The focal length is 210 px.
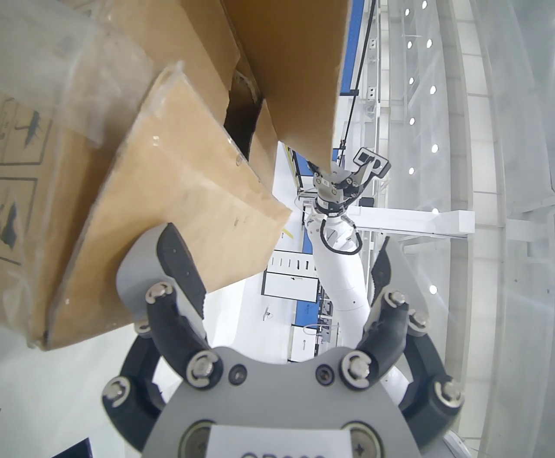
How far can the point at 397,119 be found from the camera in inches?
263.11

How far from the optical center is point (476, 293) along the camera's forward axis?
487.0 centimetres

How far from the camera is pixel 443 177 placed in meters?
5.696

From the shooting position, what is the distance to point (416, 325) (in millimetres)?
73

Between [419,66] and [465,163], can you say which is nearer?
[465,163]

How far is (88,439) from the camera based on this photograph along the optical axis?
233 millimetres

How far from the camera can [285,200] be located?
15.460ft

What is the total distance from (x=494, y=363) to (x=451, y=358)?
0.954 metres

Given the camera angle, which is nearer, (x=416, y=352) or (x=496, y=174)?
(x=416, y=352)

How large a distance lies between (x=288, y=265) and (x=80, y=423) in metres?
3.064

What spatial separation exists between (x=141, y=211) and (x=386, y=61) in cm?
929.9

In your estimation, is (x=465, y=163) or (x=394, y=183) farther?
(x=394, y=183)

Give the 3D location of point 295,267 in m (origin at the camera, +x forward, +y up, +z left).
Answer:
(3.230, -0.591, -0.204)

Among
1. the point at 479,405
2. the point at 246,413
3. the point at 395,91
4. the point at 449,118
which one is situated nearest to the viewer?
the point at 246,413

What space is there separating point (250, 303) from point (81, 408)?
2799 mm

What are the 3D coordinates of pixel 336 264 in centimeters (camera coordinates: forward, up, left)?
(44.7, -7.6, -11.7)

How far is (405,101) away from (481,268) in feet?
18.270

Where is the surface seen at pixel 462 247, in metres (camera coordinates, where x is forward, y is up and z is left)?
(5.483, -0.512, -4.950)

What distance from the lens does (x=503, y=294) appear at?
4616 mm

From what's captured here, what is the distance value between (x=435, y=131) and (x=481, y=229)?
3.141 metres

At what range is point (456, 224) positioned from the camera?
5.277 metres

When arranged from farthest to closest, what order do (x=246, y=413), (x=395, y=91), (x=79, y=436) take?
1. (x=395, y=91)
2. (x=79, y=436)
3. (x=246, y=413)

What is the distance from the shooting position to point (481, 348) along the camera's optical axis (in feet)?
15.310
